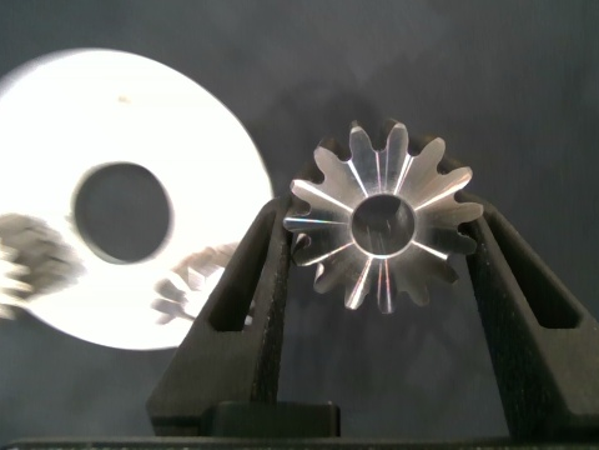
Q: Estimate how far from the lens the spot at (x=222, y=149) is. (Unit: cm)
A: 18.4
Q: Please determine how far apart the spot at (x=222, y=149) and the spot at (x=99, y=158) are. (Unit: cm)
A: 5.5
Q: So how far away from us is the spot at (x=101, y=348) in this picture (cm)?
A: 22.1
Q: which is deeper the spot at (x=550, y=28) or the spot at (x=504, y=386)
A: spot at (x=550, y=28)
